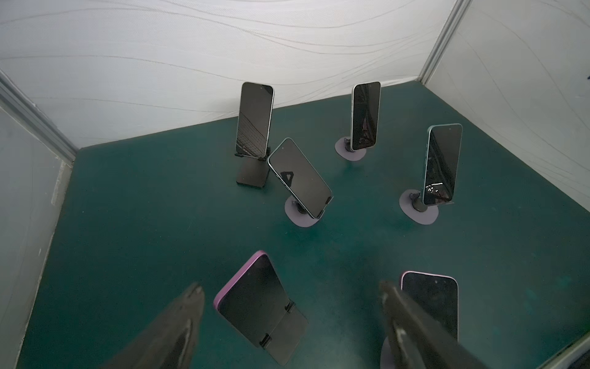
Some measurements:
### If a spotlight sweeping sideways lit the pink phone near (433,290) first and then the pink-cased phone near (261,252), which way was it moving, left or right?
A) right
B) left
B

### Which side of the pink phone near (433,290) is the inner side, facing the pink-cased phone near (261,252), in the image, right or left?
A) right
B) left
B

